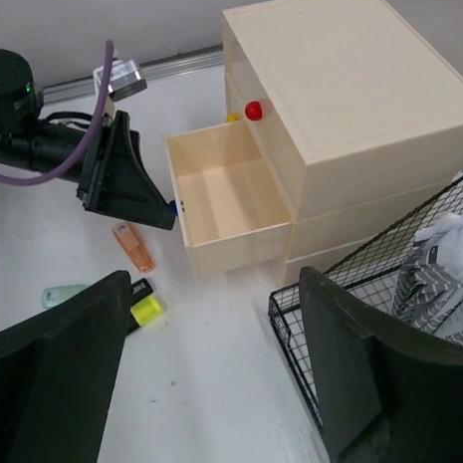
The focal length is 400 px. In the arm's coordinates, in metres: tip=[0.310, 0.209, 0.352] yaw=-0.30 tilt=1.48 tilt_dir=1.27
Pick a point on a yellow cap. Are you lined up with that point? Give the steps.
Yellow cap: pixel (145, 309)
Going straight down, the gripper lands at: (224, 420)
Error right in the image ≈ -0.096 m
Error up in the image ≈ 0.121 m
Image right, in the arm's axes = (cos(yaw), sin(yaw)) = (cos(-0.30), sin(-0.30)) = (0.955, -0.296)
Image up, in the arm's axes = (-sin(yaw), cos(yaw)) = (0.296, 0.955)
Move = error right × image right + error up × image up = -0.096 × (0.955, -0.296) + 0.121 × (0.296, 0.955) = (-0.056, 0.144) m
Goal = tip + move = (0.310, 0.209) + (-0.056, 0.144) = (0.254, 0.353) m
Distance to move = √((-0.056)² + 0.144²) = 0.155 m
Lined up (within 0.02 m)? 0.155 ≥ 0.02, so no
